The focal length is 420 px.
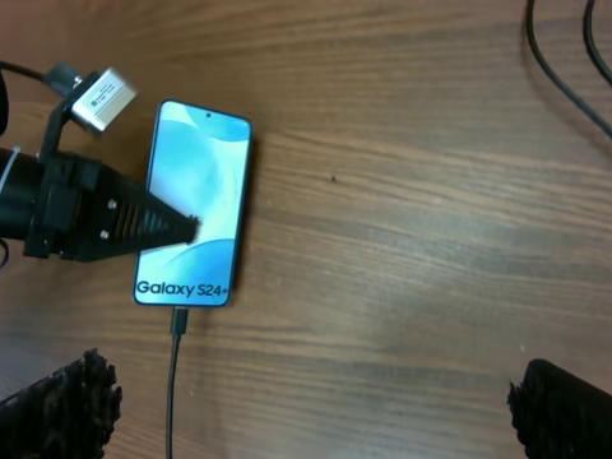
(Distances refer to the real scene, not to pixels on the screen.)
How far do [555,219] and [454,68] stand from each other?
0.14m

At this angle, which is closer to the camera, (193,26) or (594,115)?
(594,115)

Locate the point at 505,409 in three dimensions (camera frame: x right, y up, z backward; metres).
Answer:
(0.146, -0.132, -0.296)

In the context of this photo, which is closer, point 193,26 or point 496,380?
point 496,380

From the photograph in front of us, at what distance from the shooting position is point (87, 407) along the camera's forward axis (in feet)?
0.27

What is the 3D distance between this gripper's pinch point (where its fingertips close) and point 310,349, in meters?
0.26

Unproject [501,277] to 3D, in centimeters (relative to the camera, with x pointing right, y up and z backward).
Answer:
(14.8, -3.6, -30.6)

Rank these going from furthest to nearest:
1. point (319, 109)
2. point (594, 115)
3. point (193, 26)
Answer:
point (193, 26) > point (319, 109) > point (594, 115)

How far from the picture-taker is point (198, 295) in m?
0.34

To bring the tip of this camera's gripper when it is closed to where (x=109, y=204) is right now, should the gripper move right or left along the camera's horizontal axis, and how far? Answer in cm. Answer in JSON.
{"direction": "left", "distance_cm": 13.8}

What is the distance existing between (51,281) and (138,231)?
0.615 ft

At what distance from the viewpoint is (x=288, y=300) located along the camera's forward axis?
1.153 feet

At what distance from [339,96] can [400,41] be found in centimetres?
6.9

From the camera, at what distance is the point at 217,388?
361 millimetres

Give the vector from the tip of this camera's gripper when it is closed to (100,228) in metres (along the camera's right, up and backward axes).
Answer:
(-0.143, 0.035, -0.190)

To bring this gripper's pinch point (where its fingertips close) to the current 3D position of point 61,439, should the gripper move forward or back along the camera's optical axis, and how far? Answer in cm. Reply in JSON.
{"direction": "back", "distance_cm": 1.8}

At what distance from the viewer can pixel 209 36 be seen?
406 mm

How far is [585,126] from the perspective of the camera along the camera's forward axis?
30.1 cm

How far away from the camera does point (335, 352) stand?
335mm

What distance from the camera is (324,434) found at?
0.33 m

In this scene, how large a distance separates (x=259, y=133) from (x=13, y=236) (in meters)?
0.20

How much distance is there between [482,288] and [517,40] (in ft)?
0.66

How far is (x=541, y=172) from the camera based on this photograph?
30.6 centimetres

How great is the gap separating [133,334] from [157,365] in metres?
0.04

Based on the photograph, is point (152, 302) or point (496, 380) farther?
point (152, 302)

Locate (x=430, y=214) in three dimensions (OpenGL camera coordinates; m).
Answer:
(0.099, 0.012, -0.327)

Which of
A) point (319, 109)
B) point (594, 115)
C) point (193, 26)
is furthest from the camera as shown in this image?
point (193, 26)
